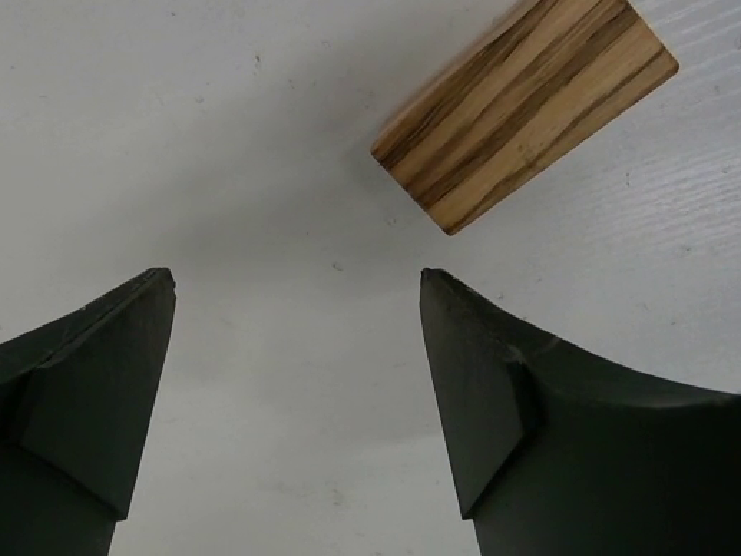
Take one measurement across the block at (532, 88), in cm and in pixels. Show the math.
Real size ≈ 5.8 cm
Endpoints: (407, 191), (631, 8)
Size in the image = √((631 − 407)² + (191 − 8)²) = 289 px
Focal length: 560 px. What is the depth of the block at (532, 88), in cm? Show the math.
Distance from the camera = focal length × real size / size in the image = 560 × 5.8 / 289 = 11.2 cm
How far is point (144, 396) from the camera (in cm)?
12.7
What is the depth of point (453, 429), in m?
0.114
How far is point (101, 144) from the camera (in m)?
0.183
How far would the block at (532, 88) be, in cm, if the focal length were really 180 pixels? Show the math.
Distance from the camera = focal length × real size / size in the image = 180 × 5.8 / 289 = 3.6 cm
